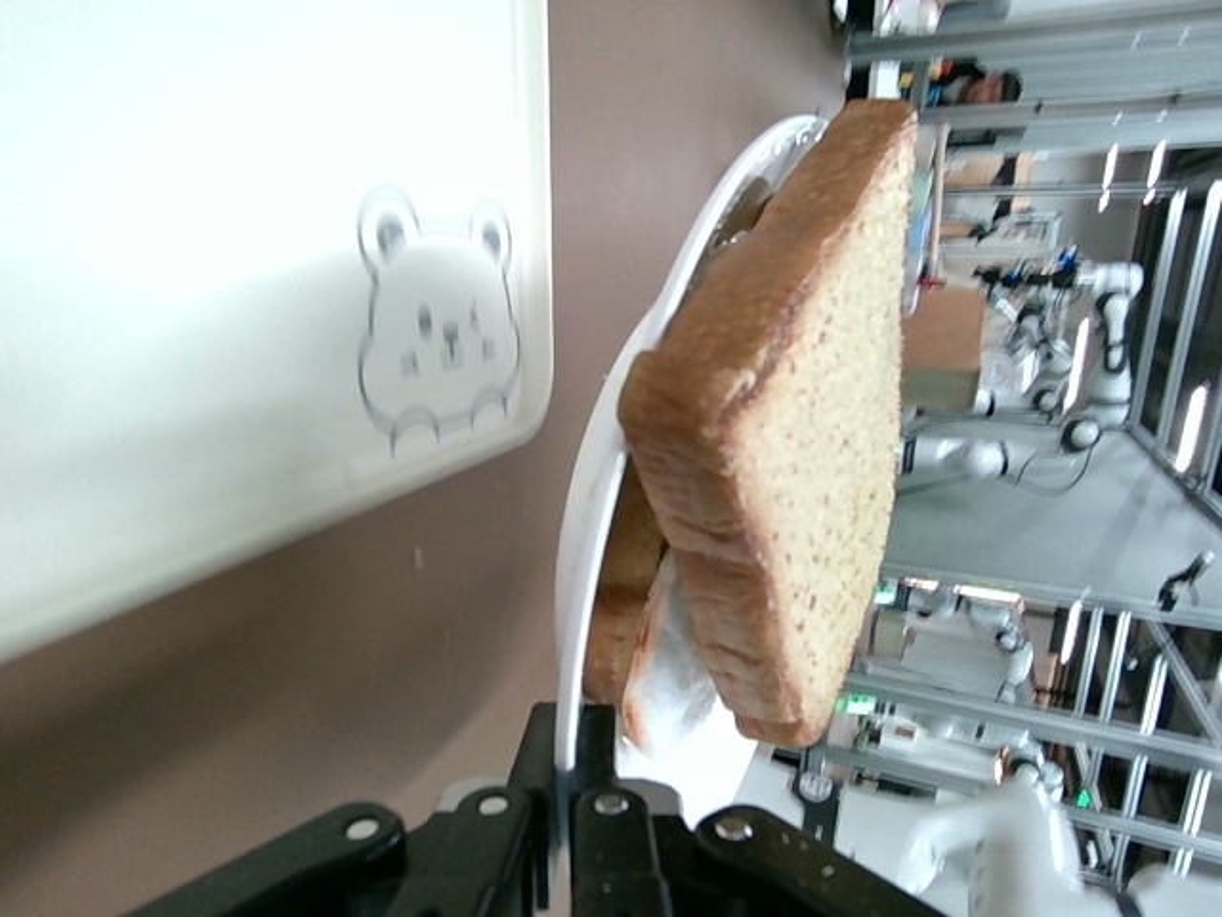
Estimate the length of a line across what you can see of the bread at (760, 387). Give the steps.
Real span ≈ 12.4 cm
Opposite edges: (741, 730), (771, 200)
Span in pixels = √((771 − 741)² + (730 − 200)²) = 531 px
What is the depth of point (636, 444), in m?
0.12
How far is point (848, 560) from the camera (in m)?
0.19
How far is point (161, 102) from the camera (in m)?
0.19
